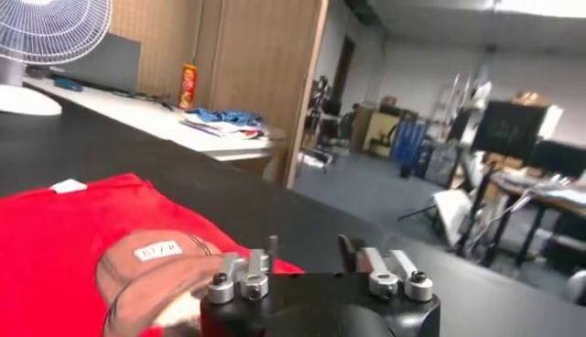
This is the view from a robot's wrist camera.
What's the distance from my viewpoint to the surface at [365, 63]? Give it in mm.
That's 6591 mm.
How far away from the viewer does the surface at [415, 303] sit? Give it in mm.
It's roughly 144 mm from the lens.
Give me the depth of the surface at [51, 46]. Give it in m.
Around 0.742 m.
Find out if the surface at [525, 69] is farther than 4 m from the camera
yes
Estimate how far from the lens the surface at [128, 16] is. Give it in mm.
Approximately 1341 mm.
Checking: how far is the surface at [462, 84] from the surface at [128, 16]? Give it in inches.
It's about 249.7 in.
